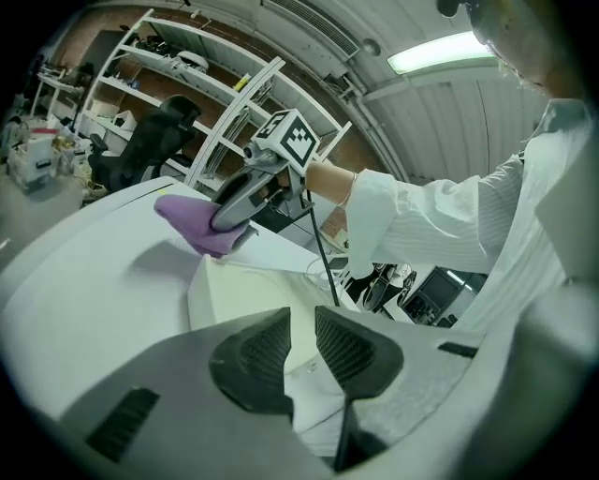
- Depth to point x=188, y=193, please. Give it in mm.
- 392 millimeters
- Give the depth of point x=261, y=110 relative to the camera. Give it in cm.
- 104.5 centimeters
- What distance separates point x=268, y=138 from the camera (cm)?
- 15.5 centimeters
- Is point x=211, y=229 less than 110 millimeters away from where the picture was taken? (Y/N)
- N
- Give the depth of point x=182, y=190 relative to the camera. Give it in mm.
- 376 millimeters
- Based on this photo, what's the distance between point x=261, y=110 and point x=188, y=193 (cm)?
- 124.7 centimeters
